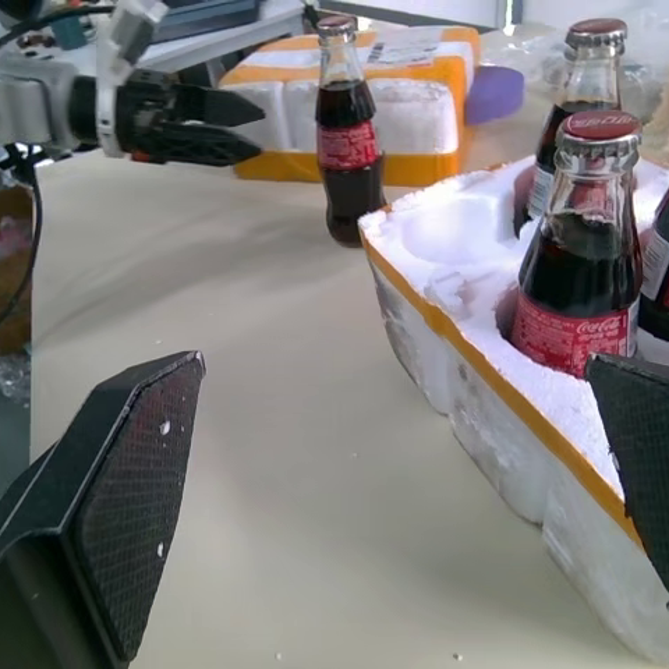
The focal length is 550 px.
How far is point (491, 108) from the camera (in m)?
0.575
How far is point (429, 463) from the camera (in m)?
0.311
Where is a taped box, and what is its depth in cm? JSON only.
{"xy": [445, 251], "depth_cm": 31.6}
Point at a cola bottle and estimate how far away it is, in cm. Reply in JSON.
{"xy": [351, 160], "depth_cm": 42.7}
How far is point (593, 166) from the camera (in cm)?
19.5
